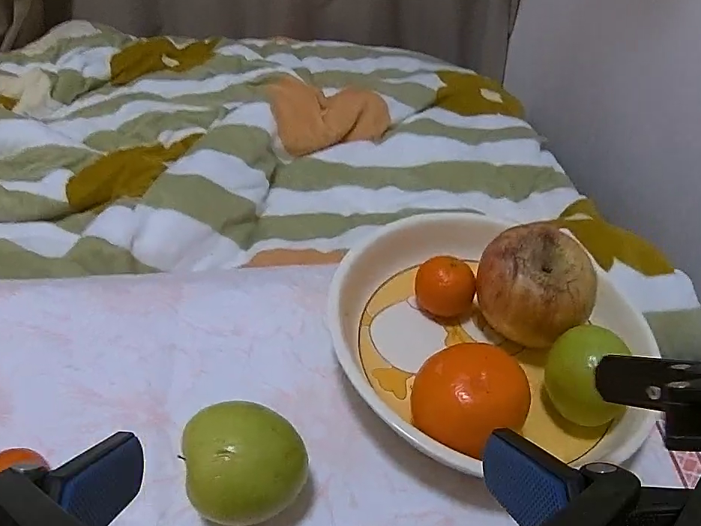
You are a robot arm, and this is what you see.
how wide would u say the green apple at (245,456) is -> 5.0 cm
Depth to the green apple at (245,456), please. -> 21.8 cm
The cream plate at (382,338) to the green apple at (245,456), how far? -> 12.8 cm
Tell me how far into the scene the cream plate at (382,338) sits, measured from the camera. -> 31.9 cm
